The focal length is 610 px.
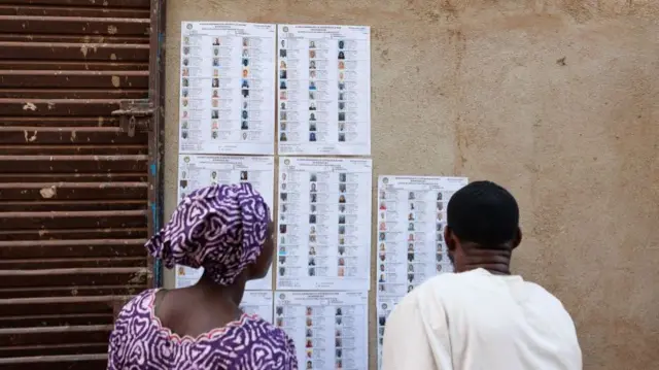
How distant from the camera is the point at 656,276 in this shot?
3.03 metres

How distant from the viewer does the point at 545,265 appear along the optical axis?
298 cm

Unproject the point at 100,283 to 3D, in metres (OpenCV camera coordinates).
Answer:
(-1.02, 0.44, 2.73)

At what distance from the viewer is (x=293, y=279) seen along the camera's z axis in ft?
9.33

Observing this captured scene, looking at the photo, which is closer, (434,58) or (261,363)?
(261,363)

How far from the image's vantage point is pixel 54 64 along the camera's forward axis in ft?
9.14

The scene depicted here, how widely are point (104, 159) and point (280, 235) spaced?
87cm

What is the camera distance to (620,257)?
3.02 meters

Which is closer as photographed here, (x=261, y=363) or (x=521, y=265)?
(x=261, y=363)

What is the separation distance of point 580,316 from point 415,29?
1.62 meters

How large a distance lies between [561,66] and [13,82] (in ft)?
8.55

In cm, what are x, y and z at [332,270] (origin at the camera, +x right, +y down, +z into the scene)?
(1, 40, 285)

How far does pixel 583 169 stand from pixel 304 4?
159cm

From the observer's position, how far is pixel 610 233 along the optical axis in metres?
3.02

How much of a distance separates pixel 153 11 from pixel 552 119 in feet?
6.48

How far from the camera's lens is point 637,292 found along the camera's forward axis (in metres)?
3.02

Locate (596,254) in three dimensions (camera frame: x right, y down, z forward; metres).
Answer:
(1.31, 0.34, 3.01)

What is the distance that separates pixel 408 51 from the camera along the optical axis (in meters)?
2.98

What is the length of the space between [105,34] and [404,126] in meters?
1.45

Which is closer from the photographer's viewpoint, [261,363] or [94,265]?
[261,363]

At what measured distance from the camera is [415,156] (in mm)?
2951
